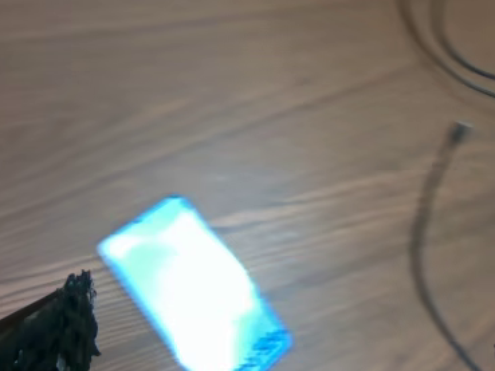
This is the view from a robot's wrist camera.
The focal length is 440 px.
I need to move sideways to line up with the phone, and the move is 100 millimetres left.
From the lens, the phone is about 348 millimetres away.
